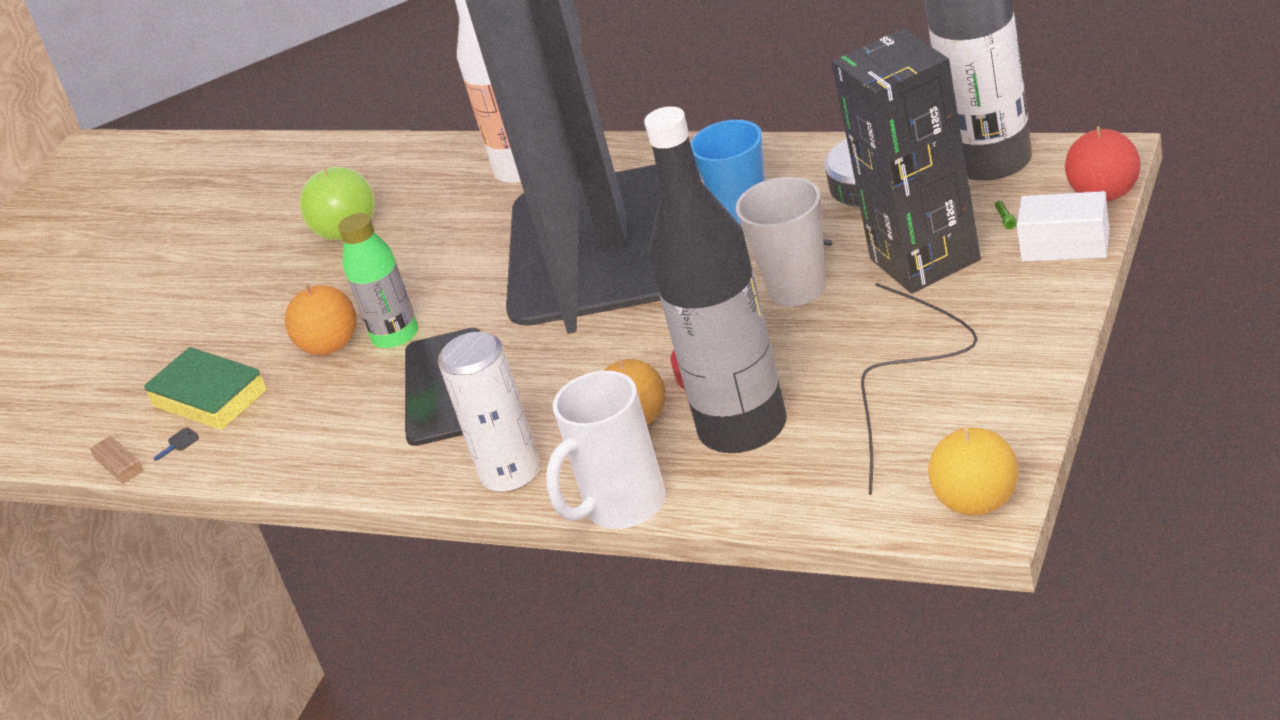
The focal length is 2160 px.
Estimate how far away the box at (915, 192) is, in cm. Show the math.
Actual span ≈ 22.0 cm
Endpoints: (885, 37), (933, 282)
Apparent span = √((933 − 885)² + (282 − 37)²) = 250 px
Depth = focal length × actual span / apparent span = 2160 × 22.0 / 250 = 190.1 cm
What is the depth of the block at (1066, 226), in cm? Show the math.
Actual span ≈ 7.6 cm
Endpoints: (1018, 229), (1108, 224)
Apparent span = √((1108 − 1018)² + (229 − 224)²) = 90 px
Depth = focal length × actual span / apparent span = 2160 × 7.6 / 90 = 182.4 cm
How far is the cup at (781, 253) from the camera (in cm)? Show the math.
Actual span ≈ 11.1 cm
Endpoints: (776, 178), (785, 305)
Apparent span = √((785 − 776)² + (305 − 178)²) = 127 px
Depth = focal length × actual span / apparent span = 2160 × 11.1 / 127 = 188.8 cm
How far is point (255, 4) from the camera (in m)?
4.503
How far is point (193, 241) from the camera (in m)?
2.221
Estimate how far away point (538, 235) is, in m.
1.731
